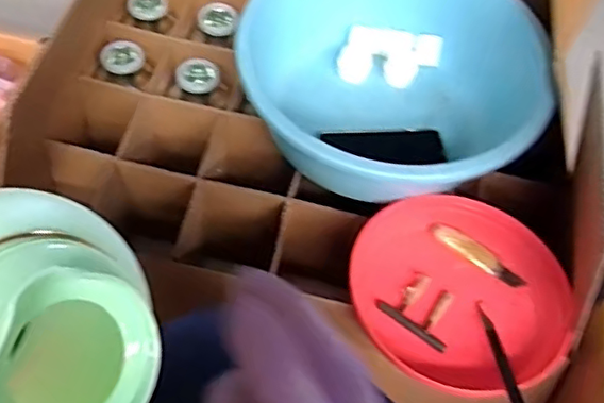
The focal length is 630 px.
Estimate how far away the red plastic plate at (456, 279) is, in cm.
70.7
